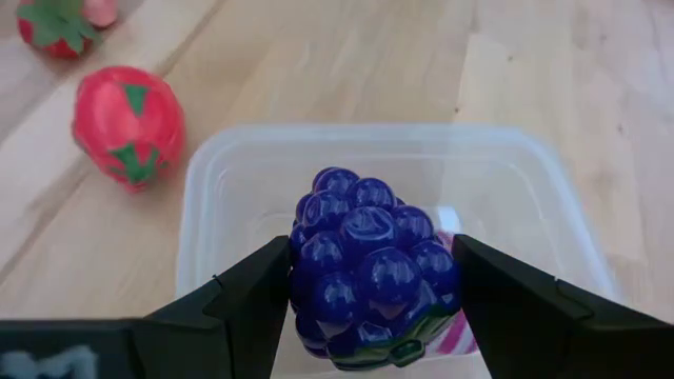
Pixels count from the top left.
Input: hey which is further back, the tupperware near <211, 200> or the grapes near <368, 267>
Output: tupperware
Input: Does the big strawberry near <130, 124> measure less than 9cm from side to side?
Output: yes
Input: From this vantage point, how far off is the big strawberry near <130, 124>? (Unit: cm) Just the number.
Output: 15
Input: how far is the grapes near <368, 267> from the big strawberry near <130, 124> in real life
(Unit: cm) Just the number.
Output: 13
